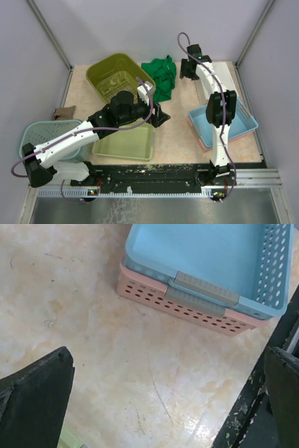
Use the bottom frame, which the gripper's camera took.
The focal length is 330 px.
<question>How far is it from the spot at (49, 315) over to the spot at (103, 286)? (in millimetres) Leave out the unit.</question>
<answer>85</answer>
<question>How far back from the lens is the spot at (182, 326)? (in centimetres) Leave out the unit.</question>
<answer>48.0</answer>
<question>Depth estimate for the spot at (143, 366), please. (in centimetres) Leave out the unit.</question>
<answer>44.6</answer>
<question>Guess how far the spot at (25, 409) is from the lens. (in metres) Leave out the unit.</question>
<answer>0.106</answer>
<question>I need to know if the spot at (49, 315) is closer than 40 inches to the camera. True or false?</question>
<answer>True</answer>
